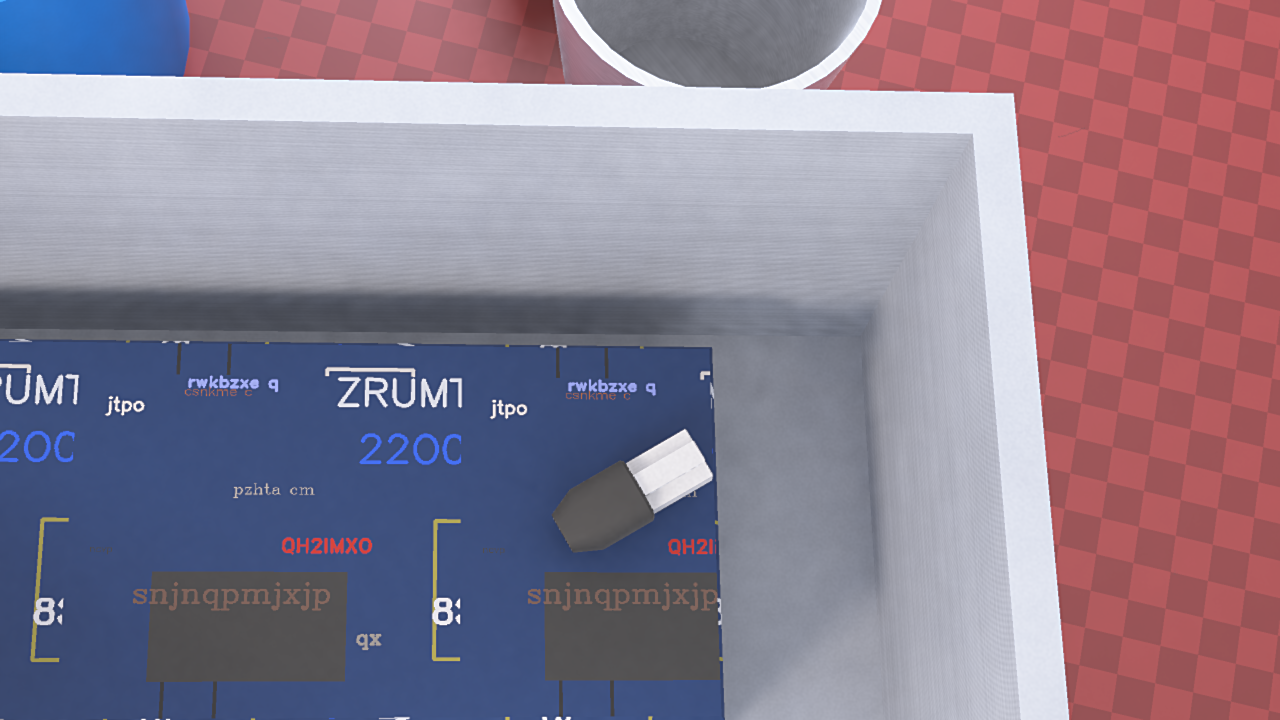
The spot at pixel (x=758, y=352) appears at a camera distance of 53 cm.
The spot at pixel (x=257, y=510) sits 46 cm from the camera.
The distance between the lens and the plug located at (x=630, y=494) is 46 cm.
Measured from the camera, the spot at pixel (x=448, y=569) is 46 cm away.
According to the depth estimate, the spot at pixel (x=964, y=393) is 43 cm from the camera.
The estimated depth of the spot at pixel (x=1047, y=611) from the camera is 39 cm.
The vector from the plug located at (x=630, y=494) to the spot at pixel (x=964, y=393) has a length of 8 cm.
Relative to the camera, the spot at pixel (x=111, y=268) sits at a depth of 48 cm.
